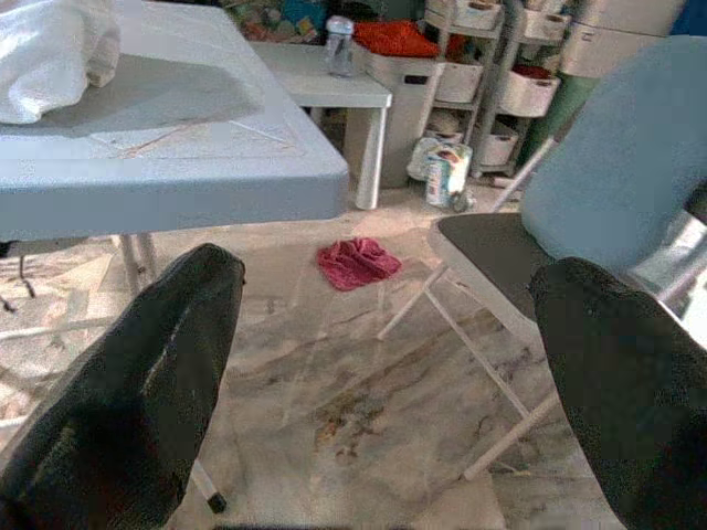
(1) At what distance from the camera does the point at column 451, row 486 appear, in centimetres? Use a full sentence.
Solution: Seen from the camera, the point at column 451, row 486 lies at a depth of 94.0 centimeters.
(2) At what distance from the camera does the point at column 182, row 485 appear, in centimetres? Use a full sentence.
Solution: Seen from the camera, the point at column 182, row 485 lies at a depth of 7.4 centimeters.
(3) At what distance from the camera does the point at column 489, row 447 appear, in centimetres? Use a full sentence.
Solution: Seen from the camera, the point at column 489, row 447 lies at a depth of 102.6 centimeters.
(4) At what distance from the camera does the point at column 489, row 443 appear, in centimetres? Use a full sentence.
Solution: Seen from the camera, the point at column 489, row 443 lies at a depth of 103.4 centimeters.
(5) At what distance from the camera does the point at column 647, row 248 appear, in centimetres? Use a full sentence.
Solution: Seen from the camera, the point at column 647, row 248 lies at a depth of 84.1 centimeters.
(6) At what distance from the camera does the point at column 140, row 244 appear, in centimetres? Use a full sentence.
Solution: Seen from the camera, the point at column 140, row 244 lies at a depth of 84.2 centimeters.
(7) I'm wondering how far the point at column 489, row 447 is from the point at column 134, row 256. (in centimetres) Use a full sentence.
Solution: The vector from the point at column 134, row 256 to the point at column 489, row 447 has a length of 85.7 centimeters.
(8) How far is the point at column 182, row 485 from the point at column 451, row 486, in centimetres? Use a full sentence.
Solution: The 3D distance between the point at column 182, row 485 and the point at column 451, row 486 comes to 99.6 centimeters.
